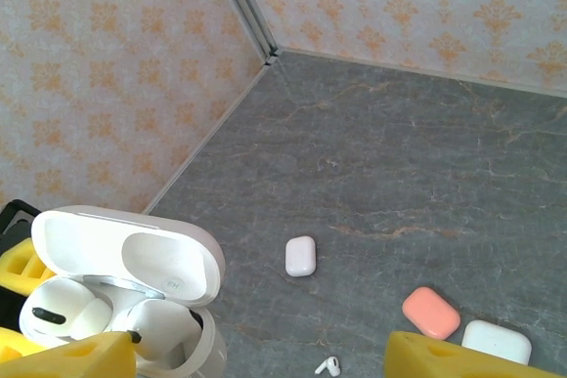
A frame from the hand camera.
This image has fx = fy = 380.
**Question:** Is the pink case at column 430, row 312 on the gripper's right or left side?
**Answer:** Right, no doubt.

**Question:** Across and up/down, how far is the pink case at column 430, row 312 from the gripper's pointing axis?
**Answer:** The alignment correction needed for the pink case at column 430, row 312 in gripper coordinates is 0.197 m to the right and 0.228 m down.

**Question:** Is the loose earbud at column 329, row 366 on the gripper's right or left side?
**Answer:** Right, no doubt.

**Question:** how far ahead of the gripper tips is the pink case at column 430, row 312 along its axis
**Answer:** Estimated 0.269 m.

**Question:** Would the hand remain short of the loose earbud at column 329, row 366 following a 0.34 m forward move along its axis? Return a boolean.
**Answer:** false

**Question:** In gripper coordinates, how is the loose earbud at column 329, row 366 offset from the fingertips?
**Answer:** Go 0.086 m to the right, 0.306 m down and 0.260 m forward.

